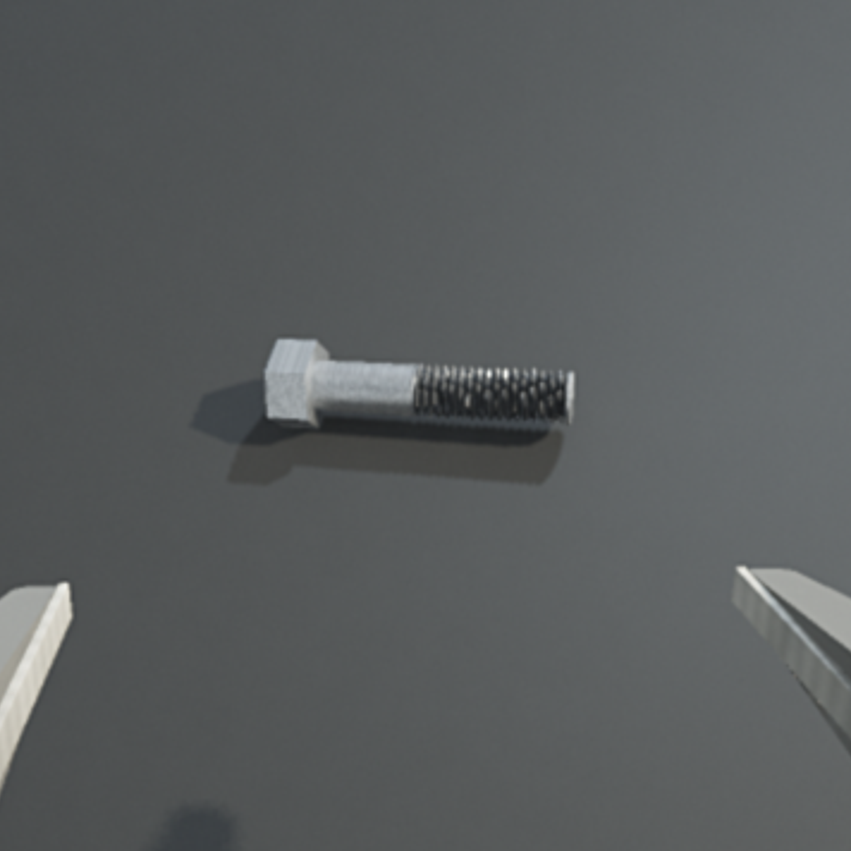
The forward offset of the bolt from the gripper's fingertips along the gripper's pointing direction is 10.6 centimeters.
Along the tool axis, the point at (304, 565) sits beyond the tool tip by 8.4 centimeters.
For the TCP to aim directly at the point at (316, 594), the required in-plane correction is 0.7 centimeters left and 4.4 centimeters down.
The estimated depth of the point at (316, 594) from the camera is 19.1 centimeters.
From the hand's current position, the bolt is to the right.
Seen from the wrist camera, the point at (304, 565) is offset from the fingertips by 1.0 centimeters left.
